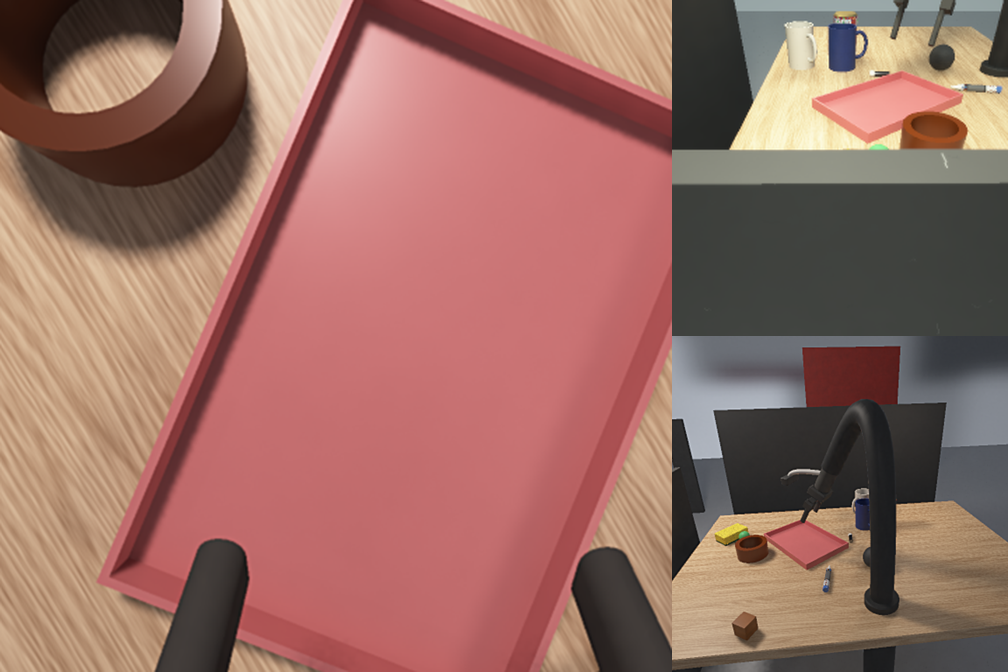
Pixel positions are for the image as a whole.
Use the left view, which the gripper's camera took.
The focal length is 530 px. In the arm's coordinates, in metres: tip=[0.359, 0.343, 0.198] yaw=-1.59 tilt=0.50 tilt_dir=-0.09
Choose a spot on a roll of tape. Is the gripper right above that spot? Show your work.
Roll of tape: at (14, 31)
Spot straight below the gripper: (380, 445)
Gap right in the image ≈ -0.151 m
Gap up in the image ≈ 0.167 m
Image right, in the arm's axes = (cos(yaw), sin(yaw)) = (cos(-1.59), sin(-1.59)) = (-0.019, -1.000)
Image up, in the arm's axes = (-sin(yaw), cos(yaw)) = (1.000, -0.019)
Move = gap right * image right + gap up * image up = -0.151 * (-0.019, -1.000) + 0.167 * (1.000, -0.019) = (0.170, 0.148) m
New position = tip + move = (0.359, 0.343) + (0.170, 0.148) = (0.529, 0.491) m
Length of the move = sqrt(0.170^2 + 0.148^2) = 0.225 m
Lined up (within 0.02 m)? 0.225 >= 0.02, so no
